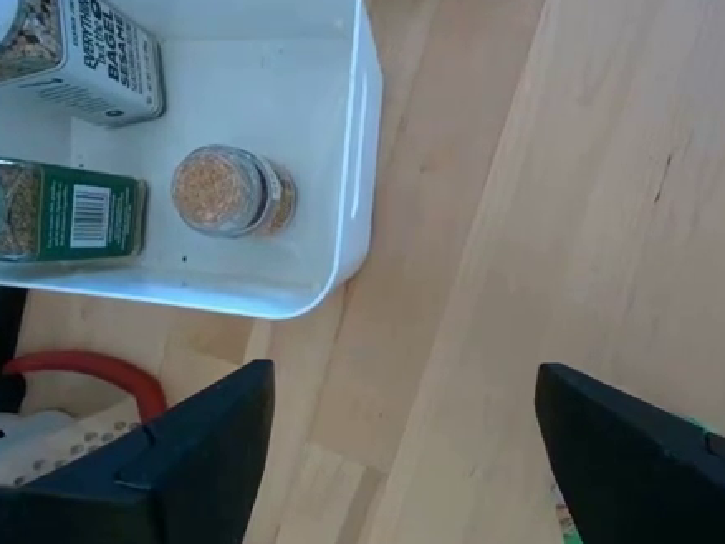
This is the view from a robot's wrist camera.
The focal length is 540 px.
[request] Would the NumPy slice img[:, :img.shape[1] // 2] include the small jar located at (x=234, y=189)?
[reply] yes
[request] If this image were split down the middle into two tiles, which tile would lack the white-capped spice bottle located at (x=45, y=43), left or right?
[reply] right
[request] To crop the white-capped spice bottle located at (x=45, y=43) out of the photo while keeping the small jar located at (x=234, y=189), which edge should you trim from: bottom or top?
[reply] top
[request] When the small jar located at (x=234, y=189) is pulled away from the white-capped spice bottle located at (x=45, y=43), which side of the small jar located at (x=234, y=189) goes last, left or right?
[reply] left
